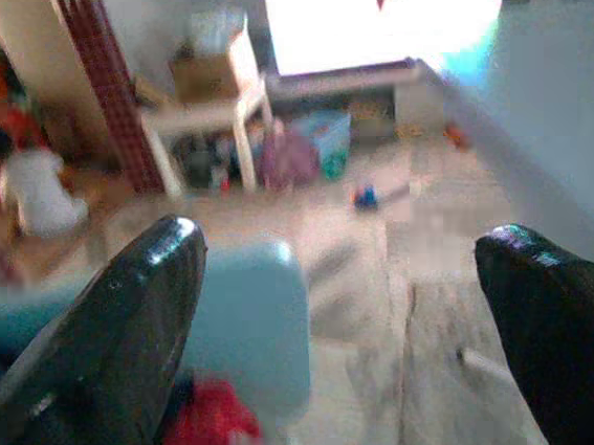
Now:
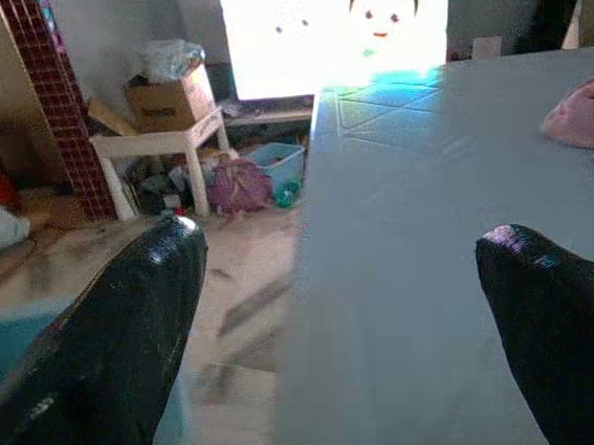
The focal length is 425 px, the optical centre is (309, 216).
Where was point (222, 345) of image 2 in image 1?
hidden
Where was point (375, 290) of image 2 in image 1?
out of view
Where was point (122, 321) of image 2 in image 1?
on the gripper
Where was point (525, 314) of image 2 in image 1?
on the gripper
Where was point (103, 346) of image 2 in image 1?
on the gripper
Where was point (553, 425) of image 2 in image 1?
on the gripper
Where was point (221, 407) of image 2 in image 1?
hidden
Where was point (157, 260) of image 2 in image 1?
on the gripper
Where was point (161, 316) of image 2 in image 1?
on the gripper
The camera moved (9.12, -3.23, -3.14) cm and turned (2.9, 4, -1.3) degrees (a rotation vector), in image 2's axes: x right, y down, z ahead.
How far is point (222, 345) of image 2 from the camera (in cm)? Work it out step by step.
Match in image 1: hidden, so can't triangulate
Depth: about 124.1 cm
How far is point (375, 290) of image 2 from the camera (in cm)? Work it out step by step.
Match in image 1: out of view, so can't triangulate
Depth: about 17.0 cm
